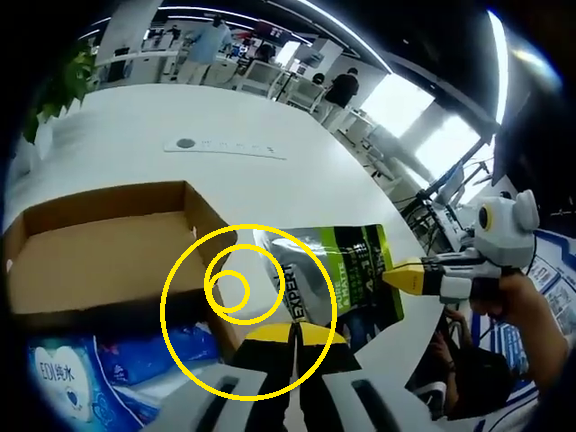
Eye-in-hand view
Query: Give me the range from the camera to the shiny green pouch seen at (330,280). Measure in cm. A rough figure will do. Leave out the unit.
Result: 15
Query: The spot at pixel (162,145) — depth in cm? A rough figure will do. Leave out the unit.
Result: 28
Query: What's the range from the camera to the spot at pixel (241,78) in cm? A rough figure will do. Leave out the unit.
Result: 164
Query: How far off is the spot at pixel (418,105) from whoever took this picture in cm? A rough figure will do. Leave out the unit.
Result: 288
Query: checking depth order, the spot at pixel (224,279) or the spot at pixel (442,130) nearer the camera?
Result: spot at pixel (224,279)
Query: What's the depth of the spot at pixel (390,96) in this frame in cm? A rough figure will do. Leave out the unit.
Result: 329
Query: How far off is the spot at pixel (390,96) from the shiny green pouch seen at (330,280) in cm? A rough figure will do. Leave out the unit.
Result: 513
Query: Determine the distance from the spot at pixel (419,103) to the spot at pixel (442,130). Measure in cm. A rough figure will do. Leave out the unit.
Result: 85
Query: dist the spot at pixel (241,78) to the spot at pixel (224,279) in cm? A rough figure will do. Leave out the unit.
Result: 248
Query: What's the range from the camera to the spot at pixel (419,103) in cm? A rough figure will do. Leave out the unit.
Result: 283
